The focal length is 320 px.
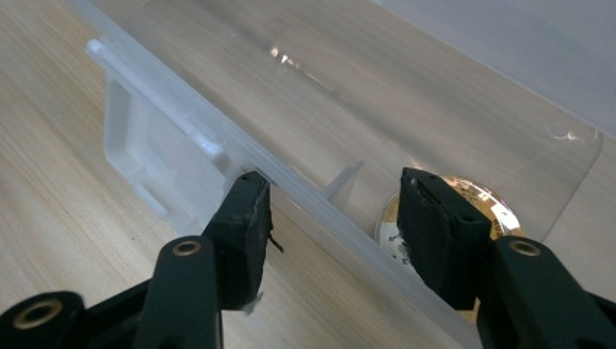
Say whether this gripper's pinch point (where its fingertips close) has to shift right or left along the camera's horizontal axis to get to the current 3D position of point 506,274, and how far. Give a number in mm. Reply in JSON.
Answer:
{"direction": "right", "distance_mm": 30}

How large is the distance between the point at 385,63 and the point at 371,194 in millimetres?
94

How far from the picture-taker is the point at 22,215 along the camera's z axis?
18.2cm

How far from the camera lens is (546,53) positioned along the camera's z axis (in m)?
0.215

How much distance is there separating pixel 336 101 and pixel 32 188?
193 mm

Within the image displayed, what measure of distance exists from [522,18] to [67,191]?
1.065ft

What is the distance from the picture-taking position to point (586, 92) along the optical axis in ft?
0.671

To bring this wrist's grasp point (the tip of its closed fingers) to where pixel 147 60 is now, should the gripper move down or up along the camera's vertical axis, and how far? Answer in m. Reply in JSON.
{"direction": "up", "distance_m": 0.040}

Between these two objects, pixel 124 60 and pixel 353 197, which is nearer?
pixel 124 60

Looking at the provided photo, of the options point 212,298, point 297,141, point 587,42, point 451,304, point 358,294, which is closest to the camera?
point 212,298

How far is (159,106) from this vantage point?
0.286ft

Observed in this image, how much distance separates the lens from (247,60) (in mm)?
218

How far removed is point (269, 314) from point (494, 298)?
124 mm

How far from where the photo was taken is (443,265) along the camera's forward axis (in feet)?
0.246

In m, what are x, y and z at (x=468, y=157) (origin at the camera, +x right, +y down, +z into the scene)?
(0.098, -0.010, 0.191)

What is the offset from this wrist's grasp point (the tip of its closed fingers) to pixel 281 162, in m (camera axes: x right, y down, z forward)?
(-0.024, -0.013, 0.070)

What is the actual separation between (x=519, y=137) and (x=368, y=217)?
4.29 inches

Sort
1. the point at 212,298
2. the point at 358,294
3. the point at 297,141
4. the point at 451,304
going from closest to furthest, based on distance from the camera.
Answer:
the point at 212,298
the point at 451,304
the point at 358,294
the point at 297,141

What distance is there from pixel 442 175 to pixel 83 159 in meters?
0.219

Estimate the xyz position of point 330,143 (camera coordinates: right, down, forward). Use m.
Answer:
(0.014, -0.019, 0.196)

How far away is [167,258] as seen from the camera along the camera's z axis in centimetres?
6.5

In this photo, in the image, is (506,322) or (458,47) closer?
(506,322)

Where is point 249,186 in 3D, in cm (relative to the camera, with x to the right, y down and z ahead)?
(-1.6, 0.3, 8.6)

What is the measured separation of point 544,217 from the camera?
0.587ft

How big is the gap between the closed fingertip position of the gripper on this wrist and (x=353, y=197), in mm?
75

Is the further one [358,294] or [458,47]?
[458,47]

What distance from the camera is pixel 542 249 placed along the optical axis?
0.067 metres
